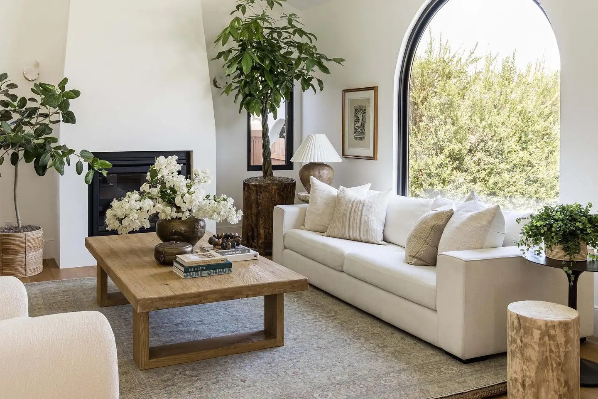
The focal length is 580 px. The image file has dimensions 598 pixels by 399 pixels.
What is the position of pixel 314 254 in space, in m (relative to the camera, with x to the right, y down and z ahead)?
(0.11, 0.41, 4.35)

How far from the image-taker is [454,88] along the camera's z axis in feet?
15.2

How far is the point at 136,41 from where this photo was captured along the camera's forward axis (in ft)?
17.6

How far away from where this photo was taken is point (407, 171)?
17.0 feet

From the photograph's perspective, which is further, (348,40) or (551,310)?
(348,40)

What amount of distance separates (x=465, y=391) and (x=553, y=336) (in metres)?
0.49

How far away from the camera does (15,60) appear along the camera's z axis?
5.33 meters

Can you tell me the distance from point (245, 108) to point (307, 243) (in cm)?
186

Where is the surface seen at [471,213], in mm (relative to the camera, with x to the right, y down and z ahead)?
(996, 82, 3359)

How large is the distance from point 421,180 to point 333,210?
2.86ft

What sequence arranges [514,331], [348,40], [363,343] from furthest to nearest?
[348,40] → [363,343] → [514,331]

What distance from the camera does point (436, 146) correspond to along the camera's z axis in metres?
4.82

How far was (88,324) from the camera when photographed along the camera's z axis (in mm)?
1732

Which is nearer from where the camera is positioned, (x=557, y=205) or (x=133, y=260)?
(x=557, y=205)

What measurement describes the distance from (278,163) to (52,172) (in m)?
2.50

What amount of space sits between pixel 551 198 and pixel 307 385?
2.06 metres

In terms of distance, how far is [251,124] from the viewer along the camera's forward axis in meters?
6.68

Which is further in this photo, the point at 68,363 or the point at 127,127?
the point at 127,127

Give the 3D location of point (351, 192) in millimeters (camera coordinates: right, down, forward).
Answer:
(419, -54, 4613)

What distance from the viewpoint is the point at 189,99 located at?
563 centimetres

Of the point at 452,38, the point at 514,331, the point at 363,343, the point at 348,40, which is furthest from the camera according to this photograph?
the point at 348,40

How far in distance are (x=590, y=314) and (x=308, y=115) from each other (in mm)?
4090

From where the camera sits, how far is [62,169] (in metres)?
4.68
